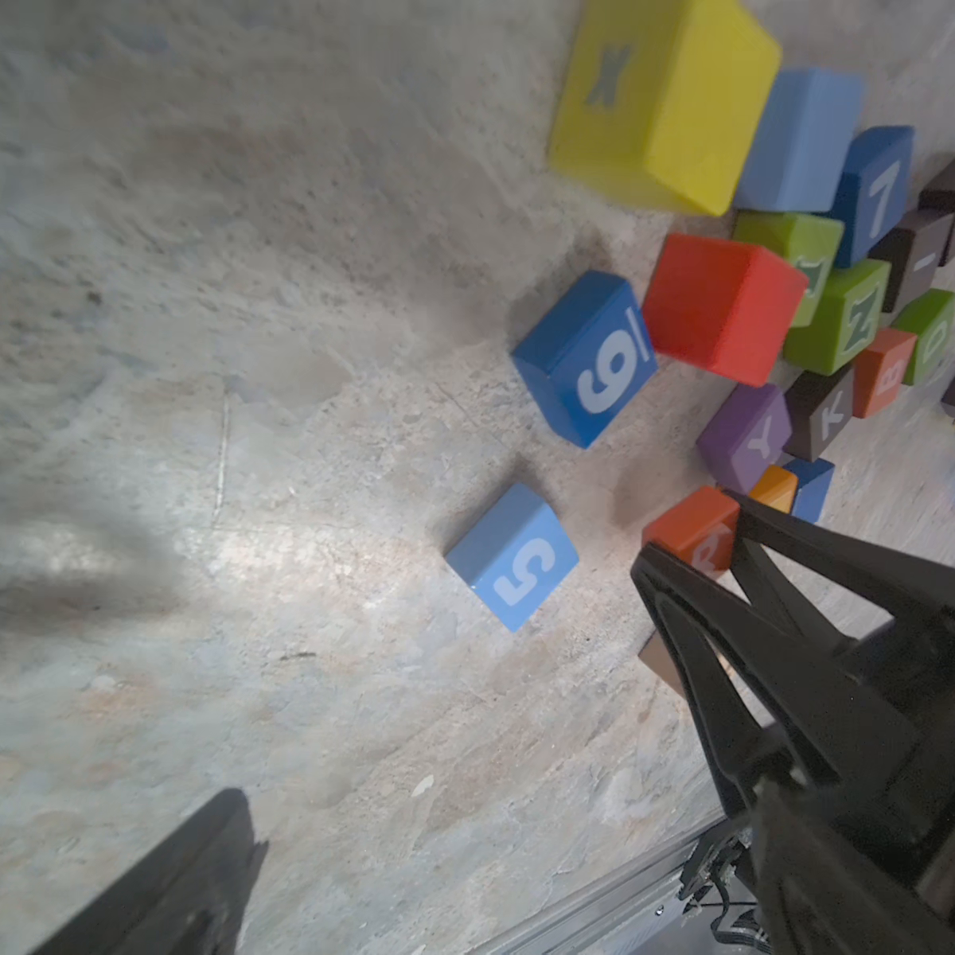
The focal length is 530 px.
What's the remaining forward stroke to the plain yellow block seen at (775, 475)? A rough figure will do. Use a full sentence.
The plain yellow block seen at (775, 475) lies ahead of the gripper tips, along the gripper axis, by 5 in.
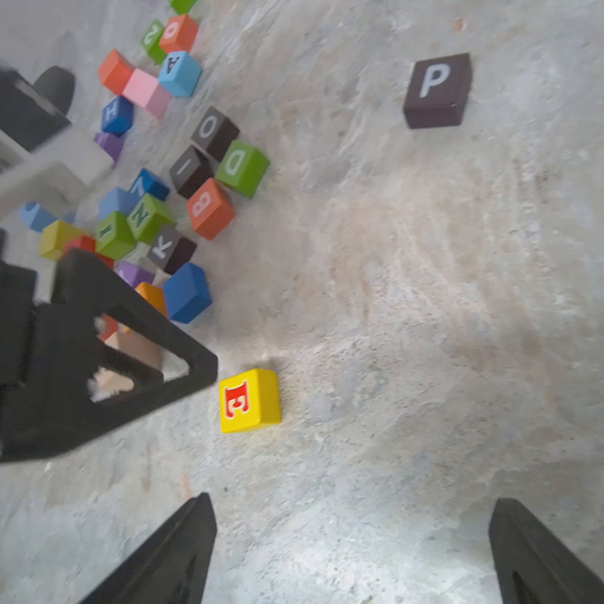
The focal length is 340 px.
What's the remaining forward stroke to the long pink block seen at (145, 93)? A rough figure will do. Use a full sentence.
The long pink block seen at (145, 93) lies ahead of the gripper tips, along the gripper axis, by 13 in.
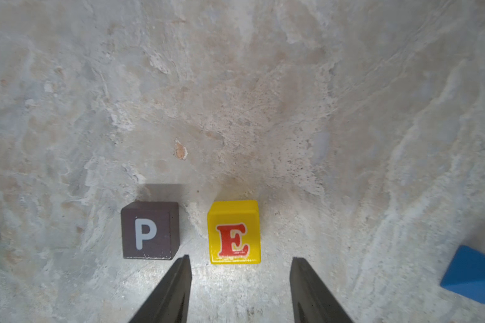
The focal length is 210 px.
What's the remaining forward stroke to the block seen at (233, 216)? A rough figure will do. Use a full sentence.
The block seen at (233, 216) lies ahead of the gripper tips, along the gripper axis, by 1 in.
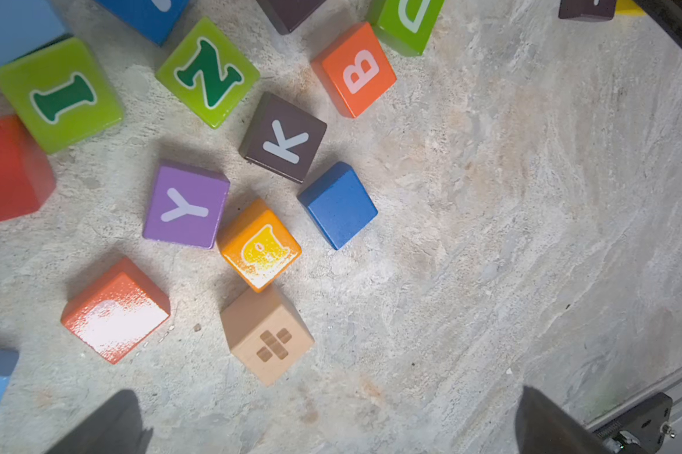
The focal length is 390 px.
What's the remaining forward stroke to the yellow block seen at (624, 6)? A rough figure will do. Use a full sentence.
The yellow block seen at (624, 6) lies ahead of the gripper tips, along the gripper axis, by 8 in.
